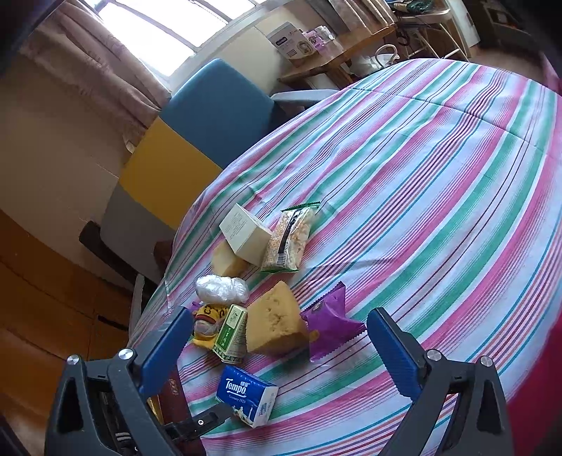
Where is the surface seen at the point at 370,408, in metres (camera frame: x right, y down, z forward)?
(0.076, 0.135, 0.129)

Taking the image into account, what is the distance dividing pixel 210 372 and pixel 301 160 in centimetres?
39.0

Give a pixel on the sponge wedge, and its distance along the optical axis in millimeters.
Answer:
(276, 324), 204 millimeters

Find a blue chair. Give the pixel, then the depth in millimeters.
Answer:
[220,108], 749 millimeters

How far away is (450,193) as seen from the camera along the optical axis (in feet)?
0.546

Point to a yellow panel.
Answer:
(168, 172)

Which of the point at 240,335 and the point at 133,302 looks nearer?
the point at 240,335

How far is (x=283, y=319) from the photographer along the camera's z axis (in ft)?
0.659

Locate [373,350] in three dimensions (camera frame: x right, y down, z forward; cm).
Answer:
(8.1, 9.1, 15.8)

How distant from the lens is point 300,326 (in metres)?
0.196

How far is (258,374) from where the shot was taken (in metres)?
0.224

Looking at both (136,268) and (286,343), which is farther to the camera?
(136,268)

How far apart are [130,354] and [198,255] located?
1.385ft

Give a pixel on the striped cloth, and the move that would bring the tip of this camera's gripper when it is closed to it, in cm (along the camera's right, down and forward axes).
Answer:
(438, 182), offset (17.2, -10.4, 5.1)

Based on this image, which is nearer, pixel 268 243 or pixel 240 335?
pixel 240 335

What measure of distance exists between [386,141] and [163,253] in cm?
99.7

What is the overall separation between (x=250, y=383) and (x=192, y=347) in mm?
194

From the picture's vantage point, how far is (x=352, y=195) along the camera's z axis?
26.0cm

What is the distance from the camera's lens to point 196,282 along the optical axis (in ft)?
0.908

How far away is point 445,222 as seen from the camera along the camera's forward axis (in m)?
0.160

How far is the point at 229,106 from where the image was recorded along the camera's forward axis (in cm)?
75.1
